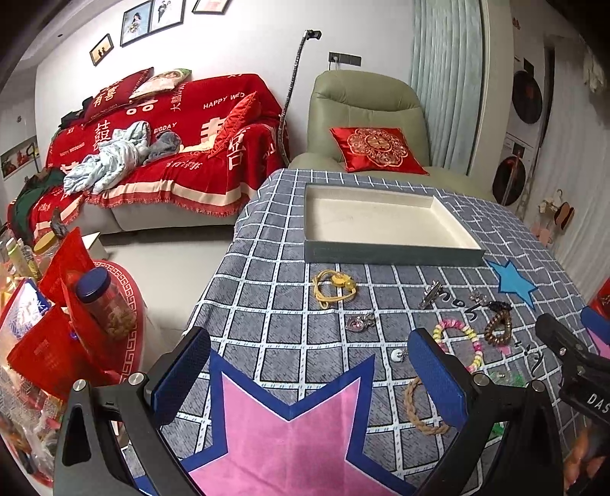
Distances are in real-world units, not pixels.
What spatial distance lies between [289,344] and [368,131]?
3.952 feet

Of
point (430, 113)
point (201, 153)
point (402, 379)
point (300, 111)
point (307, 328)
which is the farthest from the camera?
point (300, 111)

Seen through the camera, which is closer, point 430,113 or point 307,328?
point 307,328

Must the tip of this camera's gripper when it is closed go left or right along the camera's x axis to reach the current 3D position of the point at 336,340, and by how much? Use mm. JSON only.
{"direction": "right", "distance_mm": 28}

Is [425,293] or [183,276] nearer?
[425,293]

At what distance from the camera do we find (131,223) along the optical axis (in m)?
1.070

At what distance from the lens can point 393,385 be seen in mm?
179

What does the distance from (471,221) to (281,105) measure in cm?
161.6

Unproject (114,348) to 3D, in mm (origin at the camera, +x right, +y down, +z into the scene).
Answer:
(-417, 189, 353)

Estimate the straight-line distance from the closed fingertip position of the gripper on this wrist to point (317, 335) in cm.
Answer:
10.2

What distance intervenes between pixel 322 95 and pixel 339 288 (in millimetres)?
1340

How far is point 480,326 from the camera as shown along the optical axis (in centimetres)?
22.5

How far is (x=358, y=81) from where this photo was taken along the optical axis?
1108 millimetres

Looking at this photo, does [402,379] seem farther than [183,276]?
No

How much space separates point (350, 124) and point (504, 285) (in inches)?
47.77

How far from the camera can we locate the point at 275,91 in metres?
1.420

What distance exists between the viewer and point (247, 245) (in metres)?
0.327

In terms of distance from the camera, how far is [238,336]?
0.218 metres

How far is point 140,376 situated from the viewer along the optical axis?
62 mm

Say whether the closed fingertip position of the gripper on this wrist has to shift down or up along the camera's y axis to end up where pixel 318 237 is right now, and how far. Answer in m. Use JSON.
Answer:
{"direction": "up", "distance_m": 0.070}

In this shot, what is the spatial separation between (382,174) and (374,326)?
2.831ft

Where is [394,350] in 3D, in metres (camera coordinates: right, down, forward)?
(0.082, 0.085, 0.201)

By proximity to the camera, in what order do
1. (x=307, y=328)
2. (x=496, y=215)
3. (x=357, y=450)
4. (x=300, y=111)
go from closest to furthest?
(x=357, y=450), (x=307, y=328), (x=496, y=215), (x=300, y=111)

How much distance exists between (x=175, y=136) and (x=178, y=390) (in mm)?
1674

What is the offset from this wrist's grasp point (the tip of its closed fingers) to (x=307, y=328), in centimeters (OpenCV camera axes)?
(-0.1, 3.3, 10.0)

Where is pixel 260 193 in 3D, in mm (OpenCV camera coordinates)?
(-116, -164, 549)

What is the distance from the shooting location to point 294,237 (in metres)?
0.360
